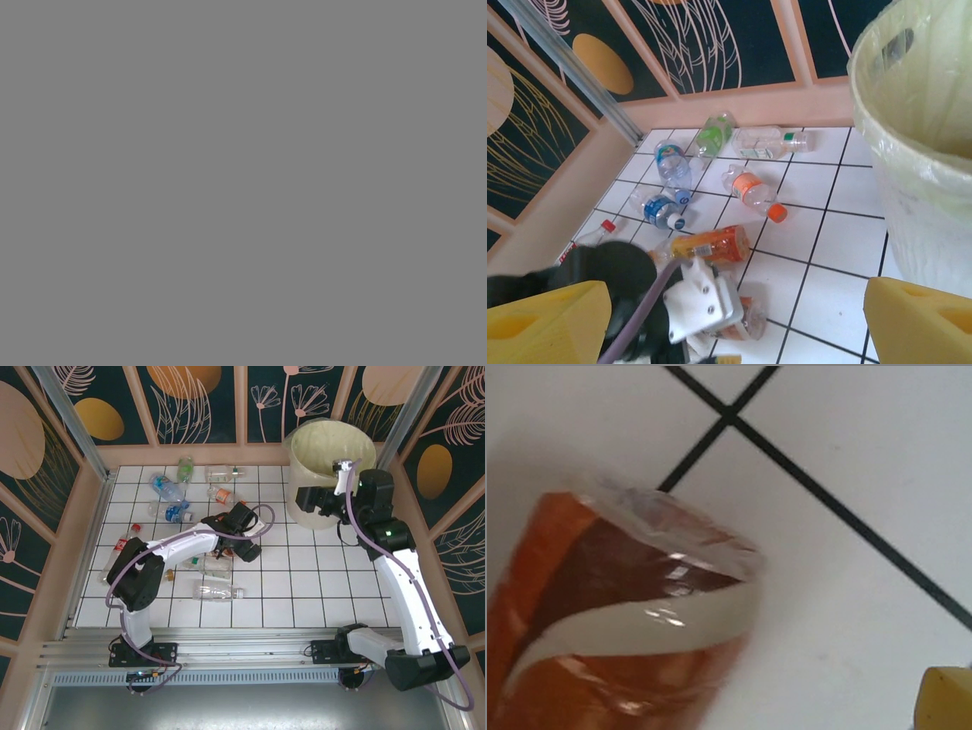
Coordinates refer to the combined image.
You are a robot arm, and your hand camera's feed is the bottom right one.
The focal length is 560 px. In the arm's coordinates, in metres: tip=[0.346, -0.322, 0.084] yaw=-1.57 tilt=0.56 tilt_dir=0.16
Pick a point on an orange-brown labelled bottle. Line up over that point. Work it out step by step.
Orange-brown labelled bottle: at (609, 685)
Spot straight below the gripper: (677, 675)
Gap right in the picture ≈ -0.013 m
Gap up in the picture ≈ -0.003 m
Picture right, in the arm's axes = (cos(yaw), sin(yaw)) = (cos(-1.57), sin(-1.57)) = (0.001, -1.000)
Picture up, in the arm's axes = (-sin(yaw), cos(yaw)) = (1.000, 0.001)
Move = gap right * picture right + gap up * picture up = -0.013 * (0.001, -1.000) + (-0.003) * (1.000, 0.001) = (-0.003, 0.013) m
New position = tip + move = (0.346, -0.322) + (-0.003, 0.013) = (0.343, -0.309) m
Distance to move = sqrt((-0.003)^2 + 0.013^2) = 0.013 m
Lined up already (within 0.02 m)? 0.013 < 0.02, so yes
